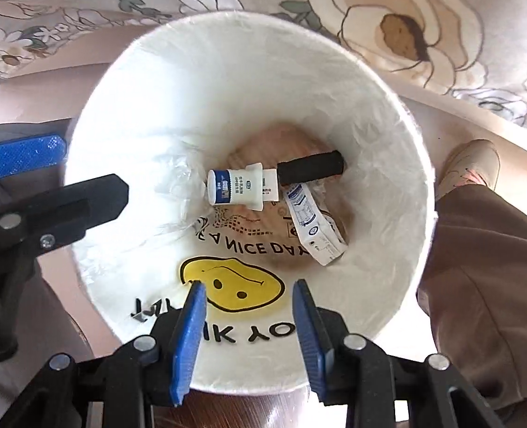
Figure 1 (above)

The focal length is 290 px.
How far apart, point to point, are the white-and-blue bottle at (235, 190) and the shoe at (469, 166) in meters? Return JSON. {"estimate_m": 0.323}
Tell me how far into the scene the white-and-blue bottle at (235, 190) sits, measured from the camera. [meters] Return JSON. {"estimate_m": 0.357}
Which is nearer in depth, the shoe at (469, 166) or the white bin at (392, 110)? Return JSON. {"estimate": "white bin"}
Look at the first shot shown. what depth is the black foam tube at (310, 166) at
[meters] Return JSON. {"estimate_m": 0.376}
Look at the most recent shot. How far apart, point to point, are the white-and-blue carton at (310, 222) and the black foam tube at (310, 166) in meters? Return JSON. {"estimate_m": 0.092}
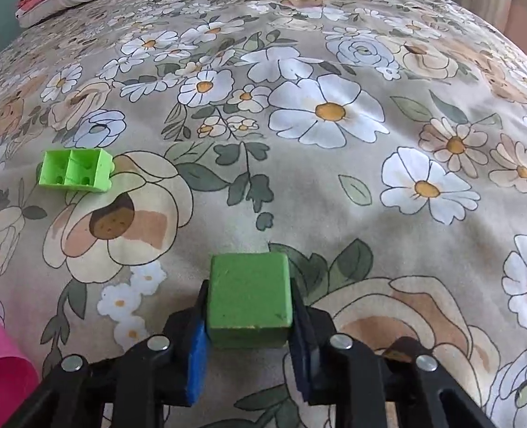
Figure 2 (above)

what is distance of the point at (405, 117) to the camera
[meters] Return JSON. {"estimate_m": 0.172}
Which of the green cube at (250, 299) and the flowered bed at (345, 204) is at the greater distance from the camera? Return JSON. {"estimate": "flowered bed"}
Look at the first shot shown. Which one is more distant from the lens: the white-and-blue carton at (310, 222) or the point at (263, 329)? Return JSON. {"estimate": "white-and-blue carton at (310, 222)"}
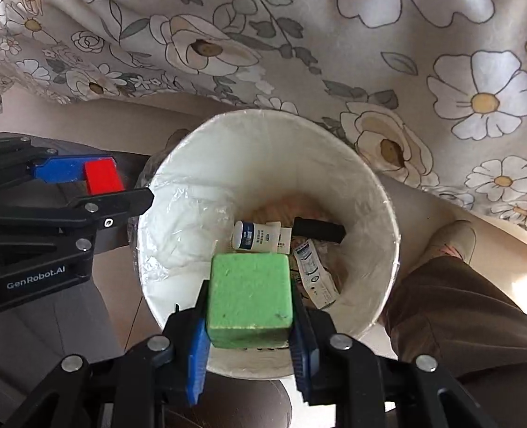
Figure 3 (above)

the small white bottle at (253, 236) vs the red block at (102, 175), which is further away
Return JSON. {"estimate": "small white bottle"}
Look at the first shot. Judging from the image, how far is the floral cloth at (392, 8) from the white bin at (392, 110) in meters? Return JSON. {"estimate_m": 0.054}
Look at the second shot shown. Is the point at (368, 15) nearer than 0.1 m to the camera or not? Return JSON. {"estimate": false}
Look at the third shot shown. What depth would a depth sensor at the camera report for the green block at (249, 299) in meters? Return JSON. {"estimate_m": 0.093}
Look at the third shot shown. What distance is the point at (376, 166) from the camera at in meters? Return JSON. {"estimate_m": 0.239}
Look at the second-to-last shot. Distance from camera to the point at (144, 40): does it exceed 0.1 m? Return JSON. {"estimate": true}
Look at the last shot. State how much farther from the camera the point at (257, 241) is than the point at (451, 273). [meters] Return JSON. {"estimate_m": 0.133}
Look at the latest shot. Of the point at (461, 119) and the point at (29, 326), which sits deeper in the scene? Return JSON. {"estimate": "point at (29, 326)"}
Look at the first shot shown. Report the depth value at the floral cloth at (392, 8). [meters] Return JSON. {"estimate_m": 0.089}
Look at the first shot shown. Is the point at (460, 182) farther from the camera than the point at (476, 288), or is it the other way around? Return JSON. {"estimate": "point at (460, 182)"}
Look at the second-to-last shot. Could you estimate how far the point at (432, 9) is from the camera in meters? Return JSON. {"estimate_m": 0.364}
